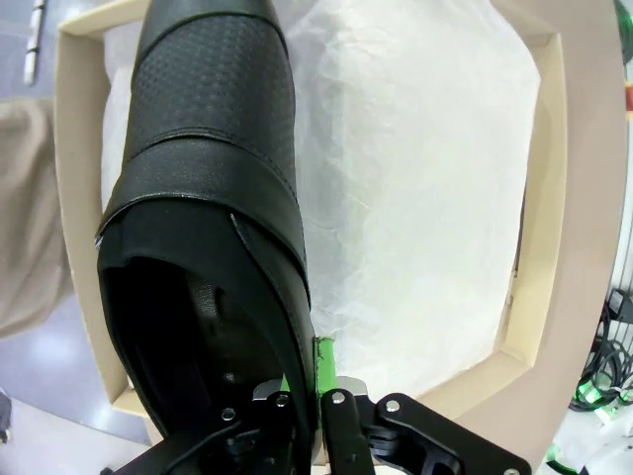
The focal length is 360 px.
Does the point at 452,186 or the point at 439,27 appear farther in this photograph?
the point at 452,186

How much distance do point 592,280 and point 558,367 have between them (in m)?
0.115

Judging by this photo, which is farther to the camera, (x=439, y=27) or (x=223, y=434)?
(x=439, y=27)

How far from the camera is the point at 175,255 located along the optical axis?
0.258ft

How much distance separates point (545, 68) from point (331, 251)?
0.730 feet

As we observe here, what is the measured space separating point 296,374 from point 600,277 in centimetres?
40.6

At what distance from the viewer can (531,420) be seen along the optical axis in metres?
0.378

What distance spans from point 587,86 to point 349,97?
11.62 inches

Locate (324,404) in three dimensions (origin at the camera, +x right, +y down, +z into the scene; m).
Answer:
(0.003, 0.046, 0.099)

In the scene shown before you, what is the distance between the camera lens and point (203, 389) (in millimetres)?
125

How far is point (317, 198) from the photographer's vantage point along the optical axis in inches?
7.31

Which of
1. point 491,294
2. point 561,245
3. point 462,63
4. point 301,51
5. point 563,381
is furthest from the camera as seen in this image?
point 563,381

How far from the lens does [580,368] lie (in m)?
0.358

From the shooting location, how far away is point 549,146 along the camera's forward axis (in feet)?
0.769

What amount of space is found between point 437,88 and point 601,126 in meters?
0.255

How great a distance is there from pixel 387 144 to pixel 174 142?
0.394 ft

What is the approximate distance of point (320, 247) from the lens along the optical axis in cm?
19.2

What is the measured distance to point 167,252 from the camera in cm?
7.9

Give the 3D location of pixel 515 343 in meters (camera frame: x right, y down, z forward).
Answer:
(0.188, 0.093, 0.295)

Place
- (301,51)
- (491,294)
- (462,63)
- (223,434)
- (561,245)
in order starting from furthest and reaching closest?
(561,245)
(491,294)
(462,63)
(301,51)
(223,434)

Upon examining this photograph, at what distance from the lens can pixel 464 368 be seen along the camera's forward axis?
10.91 inches

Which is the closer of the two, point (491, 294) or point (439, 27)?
point (439, 27)

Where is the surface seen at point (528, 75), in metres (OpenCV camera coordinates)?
(0.146, -0.116, 0.199)
